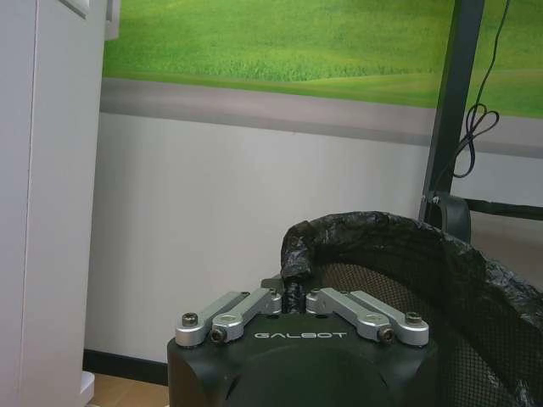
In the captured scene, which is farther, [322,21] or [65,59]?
[322,21]

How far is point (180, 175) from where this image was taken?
32.41 inches

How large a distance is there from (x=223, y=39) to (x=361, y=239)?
2.236 feet

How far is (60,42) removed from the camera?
0.50 metres

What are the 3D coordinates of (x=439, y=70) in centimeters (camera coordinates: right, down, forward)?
(37.5, -30.6, 74.0)

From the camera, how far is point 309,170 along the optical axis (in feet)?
2.60

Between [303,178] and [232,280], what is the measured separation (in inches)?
12.08

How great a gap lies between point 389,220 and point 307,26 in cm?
64.2

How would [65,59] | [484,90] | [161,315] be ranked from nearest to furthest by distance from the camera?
[65,59] < [484,90] < [161,315]

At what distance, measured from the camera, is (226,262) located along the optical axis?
2.736 ft

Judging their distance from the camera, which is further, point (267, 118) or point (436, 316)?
point (267, 118)

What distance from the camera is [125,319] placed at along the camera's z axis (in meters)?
0.88

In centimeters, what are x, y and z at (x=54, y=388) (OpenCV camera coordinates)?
(-39.2, 32.8, 60.0)

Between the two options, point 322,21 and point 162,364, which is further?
point 162,364

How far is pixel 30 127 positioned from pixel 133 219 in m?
0.41

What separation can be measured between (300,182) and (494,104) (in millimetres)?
462

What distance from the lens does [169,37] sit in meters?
0.79

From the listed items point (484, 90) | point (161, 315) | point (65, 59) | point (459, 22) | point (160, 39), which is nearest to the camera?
point (65, 59)

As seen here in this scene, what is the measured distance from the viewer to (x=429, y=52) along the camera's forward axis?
29.08 inches

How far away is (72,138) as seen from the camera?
22.03 inches

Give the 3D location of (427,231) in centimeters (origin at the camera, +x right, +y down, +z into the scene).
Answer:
(13.1, 2.0, 28.0)

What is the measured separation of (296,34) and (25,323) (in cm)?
76.5

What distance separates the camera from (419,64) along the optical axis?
0.74 meters
